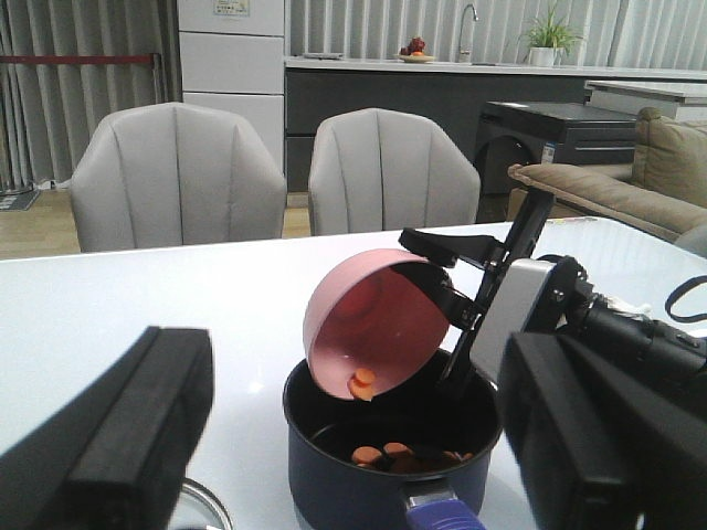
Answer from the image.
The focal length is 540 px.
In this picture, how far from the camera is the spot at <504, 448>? 490 mm
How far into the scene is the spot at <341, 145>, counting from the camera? 1390 mm
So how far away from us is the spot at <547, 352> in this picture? 91 mm
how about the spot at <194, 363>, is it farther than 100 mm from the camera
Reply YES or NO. NO
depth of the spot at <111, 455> 60 mm
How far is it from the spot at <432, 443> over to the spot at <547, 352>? 429 mm
